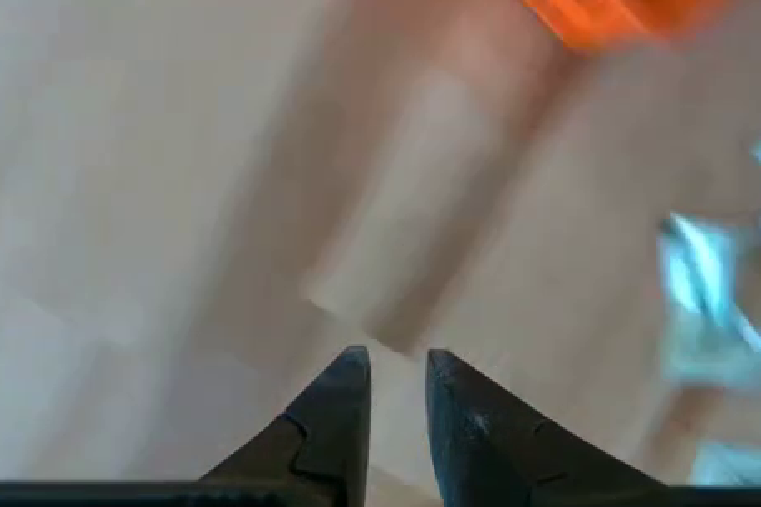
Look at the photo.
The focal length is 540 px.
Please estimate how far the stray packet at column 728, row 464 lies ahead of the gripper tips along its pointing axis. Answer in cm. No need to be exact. Still 7 cm.
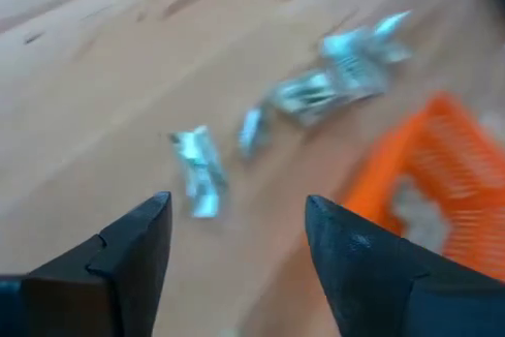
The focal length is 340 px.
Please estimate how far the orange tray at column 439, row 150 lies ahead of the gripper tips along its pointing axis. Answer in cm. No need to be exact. Still 16 cm.
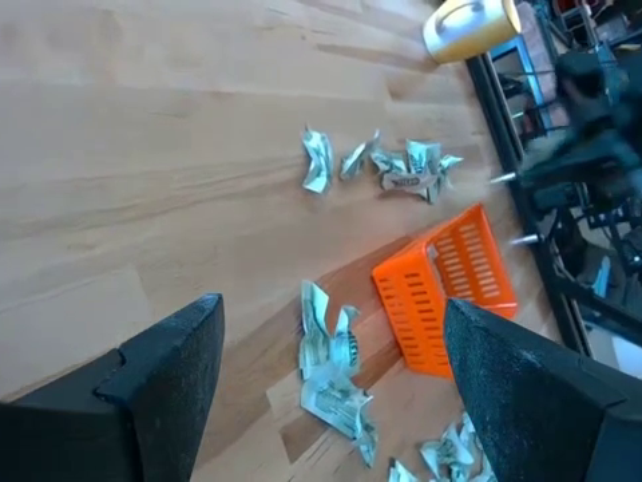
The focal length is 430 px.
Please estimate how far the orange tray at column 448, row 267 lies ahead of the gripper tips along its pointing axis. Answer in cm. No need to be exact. Still 31 cm.
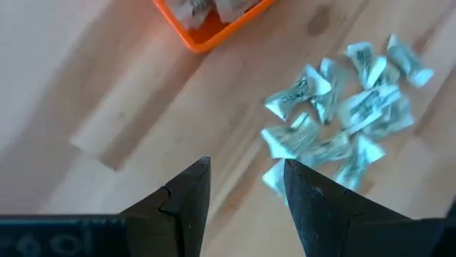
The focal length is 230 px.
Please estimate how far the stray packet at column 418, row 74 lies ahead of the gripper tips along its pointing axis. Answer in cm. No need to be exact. Still 15 cm.
